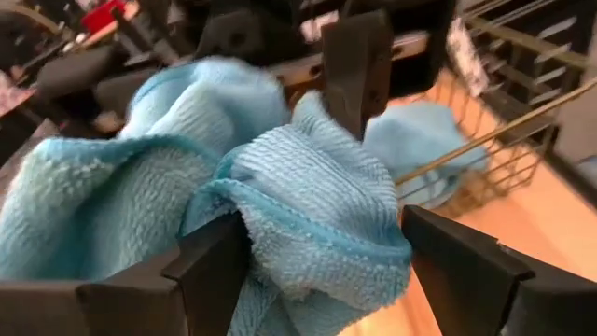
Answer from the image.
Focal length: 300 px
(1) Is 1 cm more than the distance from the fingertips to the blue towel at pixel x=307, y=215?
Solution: no
